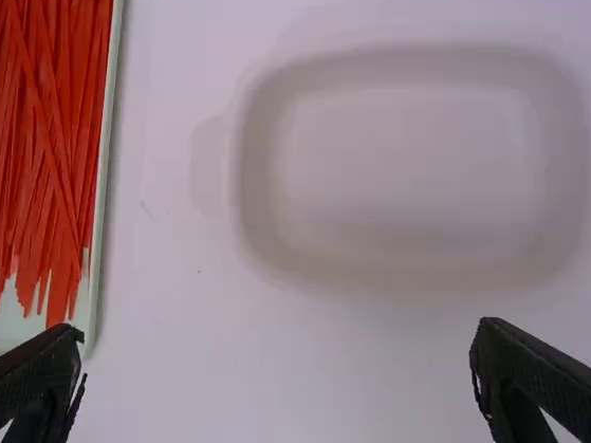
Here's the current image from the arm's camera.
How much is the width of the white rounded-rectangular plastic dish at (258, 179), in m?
That'd be about 0.188 m.
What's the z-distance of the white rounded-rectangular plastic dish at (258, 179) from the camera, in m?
It's roughly 0.265 m from the lens.
